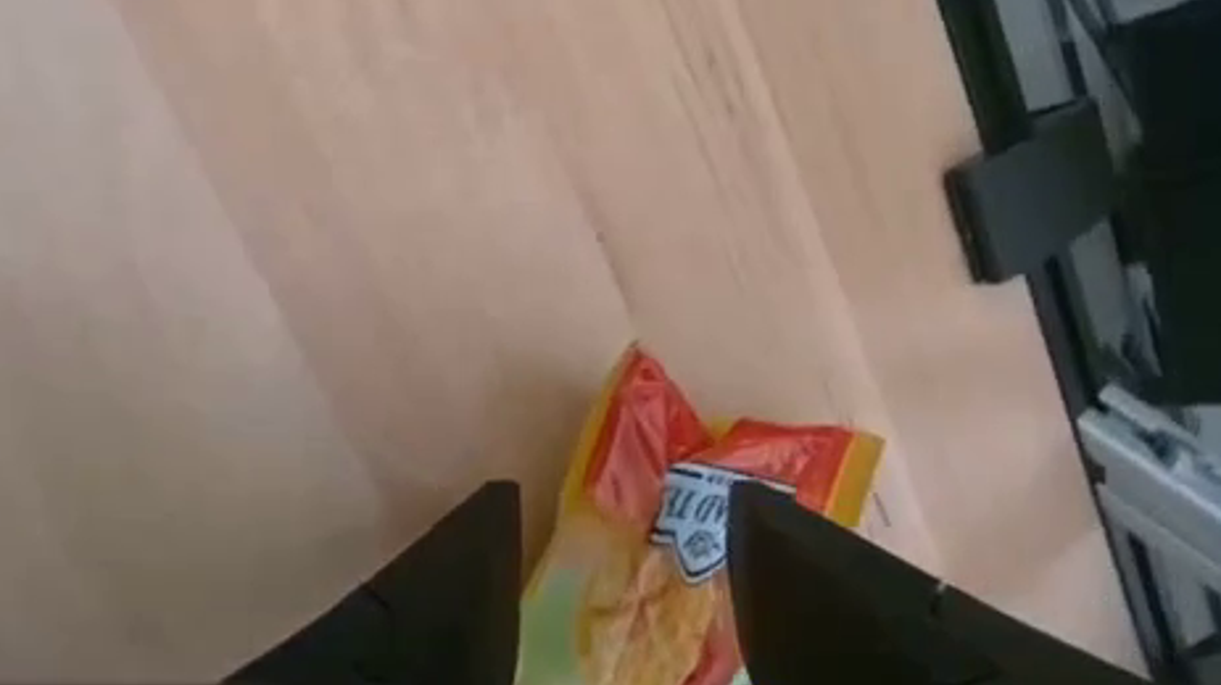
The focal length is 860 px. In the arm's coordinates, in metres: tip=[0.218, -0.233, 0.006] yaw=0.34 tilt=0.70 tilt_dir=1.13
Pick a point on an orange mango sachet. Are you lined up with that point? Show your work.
Orange mango sachet: pixel (676, 607)
Going straight down, the gripper lands at: (629, 525)
Gap right in the image ~ 0.010 m
Gap up in the image ~ -0.011 m
Image right, in the arm's axes = (cos(yaw), sin(yaw)) = (cos(0.34), sin(0.34)) = (0.943, 0.333)
Image up, in the arm's axes = (-sin(yaw), cos(yaw)) = (-0.333, 0.943)
Move = gap right * image right + gap up * image up = 0.010 * (0.943, 0.333) + (-0.011) * (-0.333, 0.943) = (0.013, -0.007) m
New position = tip + move = (0.218, -0.233) + (0.013, -0.007) = (0.231, -0.240) m
Distance to move = sqrt(0.013**2 + (-0.007)**2) = 0.015 m
Lined up (within 0.02 m)? 0.015 < 0.02, so yes
